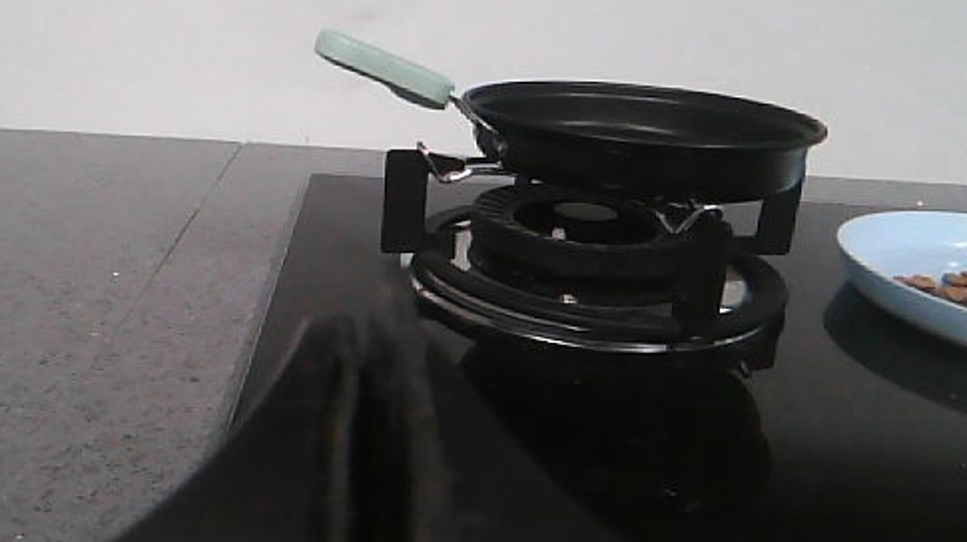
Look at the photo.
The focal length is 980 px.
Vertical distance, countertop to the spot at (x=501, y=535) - 13.2 centimetres
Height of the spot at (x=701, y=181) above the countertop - 7.7 centimetres
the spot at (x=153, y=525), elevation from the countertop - 13.1 centimetres
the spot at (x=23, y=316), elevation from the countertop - 0.0 centimetres
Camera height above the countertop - 17.6 centimetres
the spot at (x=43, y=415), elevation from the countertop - 0.0 centimetres
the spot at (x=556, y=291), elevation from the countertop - 1.9 centimetres
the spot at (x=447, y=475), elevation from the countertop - 13.0 centimetres
